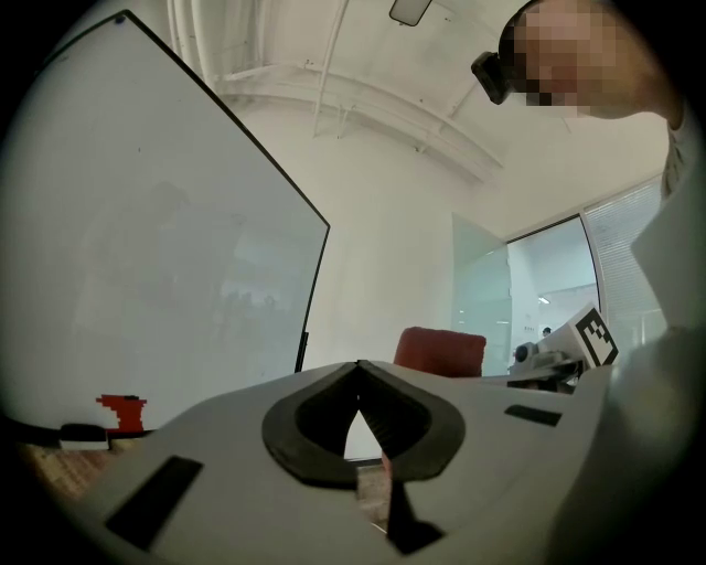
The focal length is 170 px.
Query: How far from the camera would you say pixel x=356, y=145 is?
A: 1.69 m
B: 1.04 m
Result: A
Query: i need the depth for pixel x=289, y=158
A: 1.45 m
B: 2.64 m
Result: A
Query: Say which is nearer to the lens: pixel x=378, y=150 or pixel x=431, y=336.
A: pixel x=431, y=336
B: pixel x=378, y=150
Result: A
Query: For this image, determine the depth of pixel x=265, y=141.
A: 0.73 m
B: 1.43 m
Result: B
